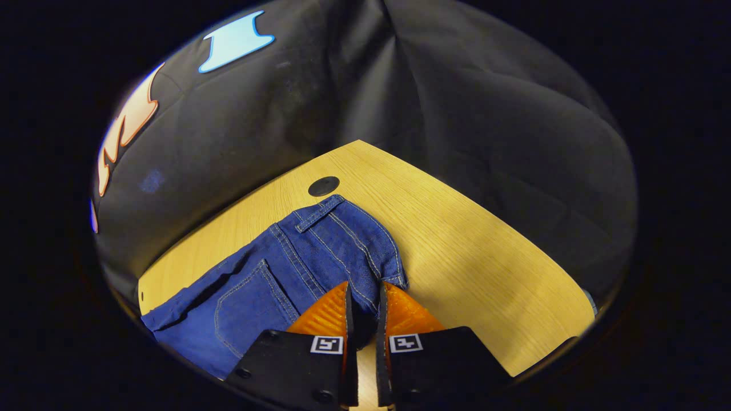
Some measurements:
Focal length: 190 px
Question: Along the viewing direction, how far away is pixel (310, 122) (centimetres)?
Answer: Around 34.7 cm.

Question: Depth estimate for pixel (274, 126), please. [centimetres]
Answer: Estimated at 30.1 cm.

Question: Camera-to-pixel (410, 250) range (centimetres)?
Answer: About 17.3 cm from the camera.

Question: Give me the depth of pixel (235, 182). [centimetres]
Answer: About 30.3 cm.

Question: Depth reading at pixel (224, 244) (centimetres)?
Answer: Estimated at 23.6 cm.

